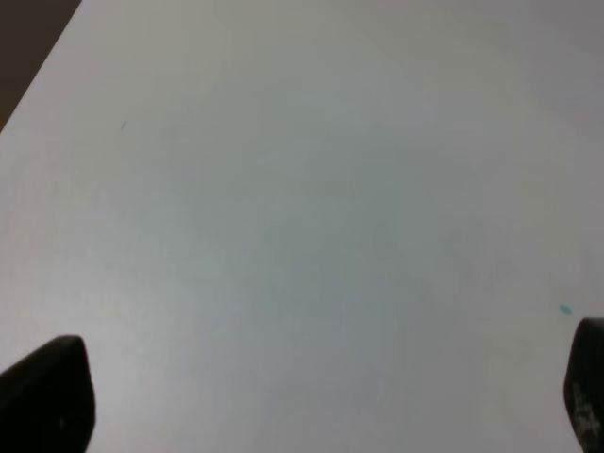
| depth to the spot at pixel (124, 412) (m) | 0.11 |
| larger camera distance the spot at pixel (300, 330) or the spot at pixel (400, 117) | spot at pixel (400, 117) |
| the spot at pixel (245, 43) depth (from camera) (m) | 0.50 |
| the spot at pixel (562, 92) minus the spot at pixel (411, 361) depth (m) | 0.14 |
